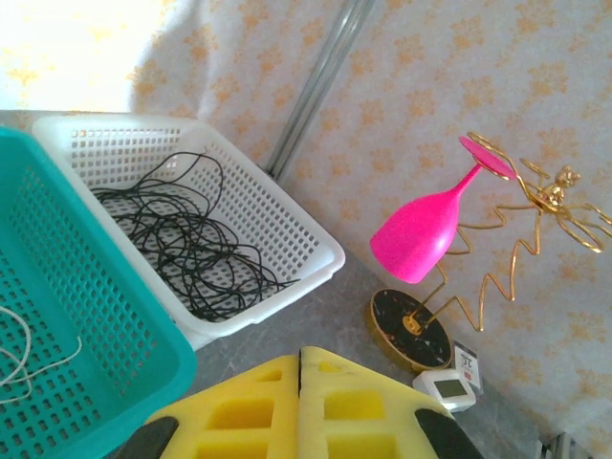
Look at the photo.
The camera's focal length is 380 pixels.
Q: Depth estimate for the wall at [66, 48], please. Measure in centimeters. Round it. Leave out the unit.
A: 42
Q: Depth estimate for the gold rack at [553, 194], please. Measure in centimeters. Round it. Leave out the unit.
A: 45
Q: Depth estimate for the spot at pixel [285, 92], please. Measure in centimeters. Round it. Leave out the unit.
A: 73
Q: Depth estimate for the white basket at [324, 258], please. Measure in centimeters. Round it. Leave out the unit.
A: 51
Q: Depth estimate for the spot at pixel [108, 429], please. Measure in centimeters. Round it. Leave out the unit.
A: 23
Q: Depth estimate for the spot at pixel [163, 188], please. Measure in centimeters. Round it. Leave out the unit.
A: 60
